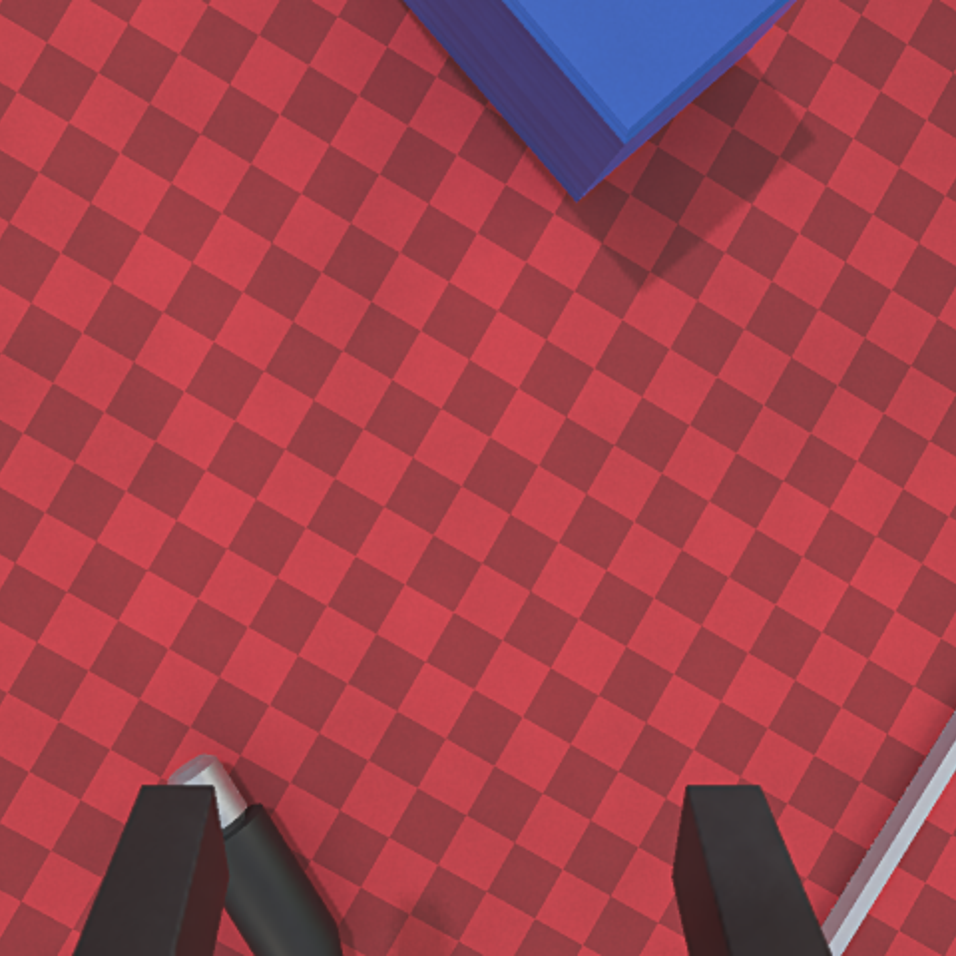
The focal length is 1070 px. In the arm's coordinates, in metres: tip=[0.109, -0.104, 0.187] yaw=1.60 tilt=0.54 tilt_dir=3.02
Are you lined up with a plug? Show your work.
Plug: pixel (263, 875)
Where the gripper would land: (404, 666)
Offset right in the image ~ -0.026 m
Offset up in the image ~ -0.035 m
Image right, in the arm's axes = (cos(yaw), sin(yaw)) = (cos(1.60), sin(1.60)) = (-0.029, 1.000)
Image up, in the arm's axes = (-sin(yaw), cos(yaw)) = (-1.000, -0.029)
Move = offset right * image right + offset up * image up = -0.026 * (-0.029, 1.000) + (-0.035) * (-1.000, -0.029) = (0.036, -0.025) m
Goal = tip + move = (0.109, -0.104) + (0.036, -0.025) = (0.145, -0.129) m
Length of the move = sqrt(0.036**2 + (-0.025)**2) = 0.044 m
Lined up (within 0.02 m)? 0.044 >= 0.02, so no
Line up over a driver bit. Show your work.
Driver bit: pixel (911, 811)
Where the gripper would land: (404, 666)
Offset right in the image ~ 0.100 m
Offset up in the image ~ -0.030 m
Image right, in the arm's axes = (cos(yaw), sin(yaw)) = (cos(1.60), sin(1.60)) = (-0.029, 1.000)
Image up, in the arm's axes = (-sin(yaw), cos(yaw)) = (-1.000, -0.029)
Move = offset right * image right + offset up * image up = 0.100 * (-0.029, 1.000) + (-0.030) * (-1.000, -0.029) = (0.027, 0.101) m
Goal = tip + move = (0.109, -0.104) + (0.027, 0.101) = (0.136, -0.003) m
Length of the move = sqrt(0.027**2 + 0.101**2) = 0.105 m
Lined up before moving (within 0.02 m)? 0.105 >= 0.02, so no
